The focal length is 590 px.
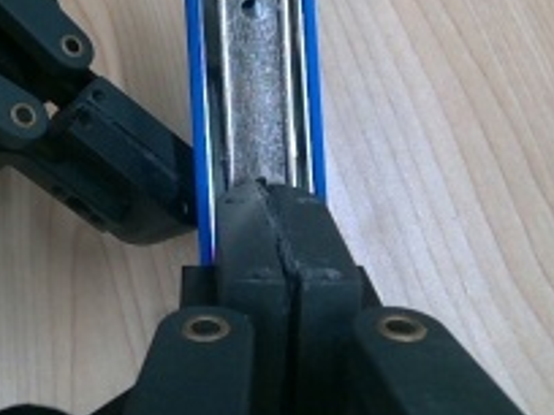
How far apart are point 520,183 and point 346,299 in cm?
11.7

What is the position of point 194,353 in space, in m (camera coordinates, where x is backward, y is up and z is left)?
(-0.063, -0.016, 0.009)

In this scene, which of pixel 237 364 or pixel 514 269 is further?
pixel 514 269

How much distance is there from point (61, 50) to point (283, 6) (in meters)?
0.046

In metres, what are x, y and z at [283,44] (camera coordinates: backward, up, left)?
(-0.101, 0.028, -0.001)

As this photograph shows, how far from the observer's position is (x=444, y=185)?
171 mm

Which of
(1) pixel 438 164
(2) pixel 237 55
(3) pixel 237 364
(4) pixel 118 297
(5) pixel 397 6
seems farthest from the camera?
(5) pixel 397 6

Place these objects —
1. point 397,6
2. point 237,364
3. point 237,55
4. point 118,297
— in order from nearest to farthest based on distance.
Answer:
point 237,364
point 237,55
point 118,297
point 397,6

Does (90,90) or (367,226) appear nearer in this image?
(90,90)

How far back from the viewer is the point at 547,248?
167 millimetres

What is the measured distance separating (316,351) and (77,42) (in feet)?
0.261

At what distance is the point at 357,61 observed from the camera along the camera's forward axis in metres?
0.186

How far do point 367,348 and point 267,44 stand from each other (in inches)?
2.21

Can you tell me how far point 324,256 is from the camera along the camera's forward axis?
0.078 metres

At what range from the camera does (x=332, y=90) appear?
181mm

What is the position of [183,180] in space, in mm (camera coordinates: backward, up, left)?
(-123, 6, 20)

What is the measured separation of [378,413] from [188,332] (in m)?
0.022

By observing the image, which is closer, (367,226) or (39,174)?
(39,174)

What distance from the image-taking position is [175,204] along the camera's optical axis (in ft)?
0.387

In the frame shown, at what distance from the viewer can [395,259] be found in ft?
0.529

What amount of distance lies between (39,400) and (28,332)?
1.7 cm

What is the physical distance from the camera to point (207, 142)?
10.4 cm

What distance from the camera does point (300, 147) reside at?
10.1 cm
